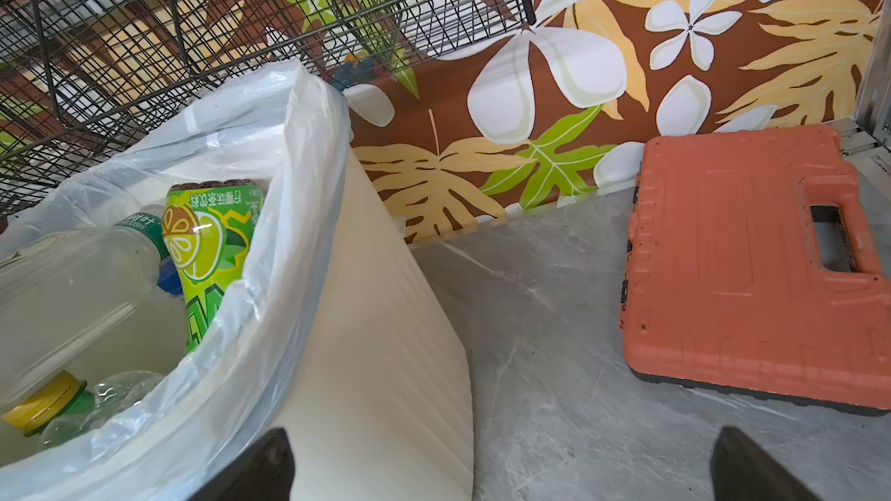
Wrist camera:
Query: Which is closer to the gripper's jaws: the bin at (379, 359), or the orange-red tool case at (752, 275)?
Result: bin
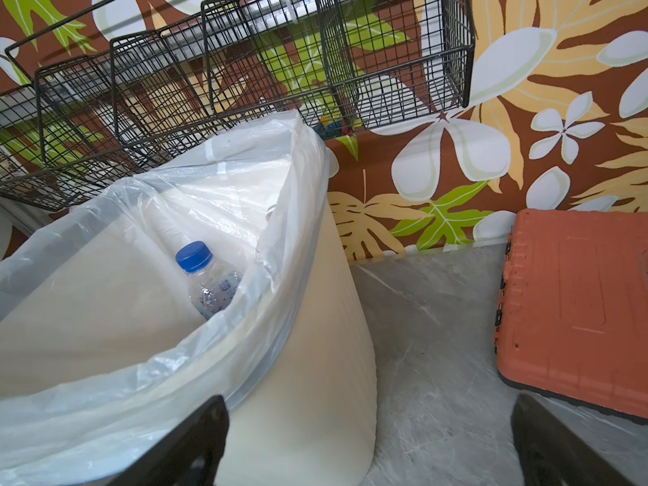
Query: Which is closer to the gripper's jaws: the orange-red tool case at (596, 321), or the bin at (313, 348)?
Result: bin
